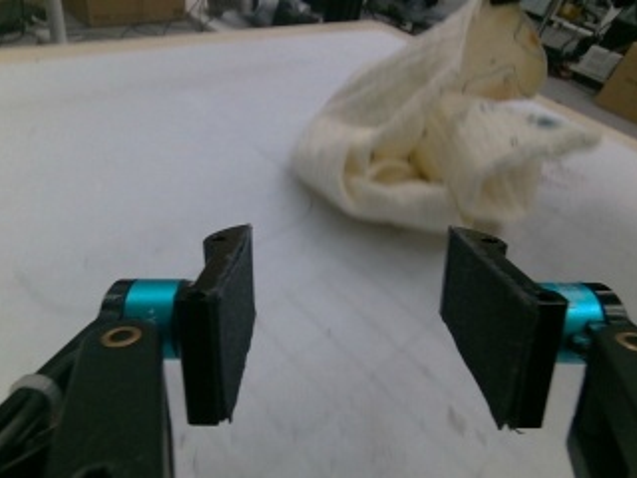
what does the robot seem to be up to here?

It looks like it's handling a piece of cloth on a table, maybe to unfold or fold it.

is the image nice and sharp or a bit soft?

It's a bit soft and grainy, with some blur.

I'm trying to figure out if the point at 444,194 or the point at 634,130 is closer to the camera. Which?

Between the point at 444,194 and the point at 634,130, the one closer to the camera is the point at 444,194.

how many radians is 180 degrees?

180 degrees is pi radians, about 3.14.

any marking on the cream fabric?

faint printed or drawn designs

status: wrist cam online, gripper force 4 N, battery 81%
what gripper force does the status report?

The gripper force is 4 N.

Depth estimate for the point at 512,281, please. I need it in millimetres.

The distance between the lens and the point at 512,281 is 77 millimeters.

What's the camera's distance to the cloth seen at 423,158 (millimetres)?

The distance from the camera to the cloth seen at 423,158 comes out to 227 millimeters.

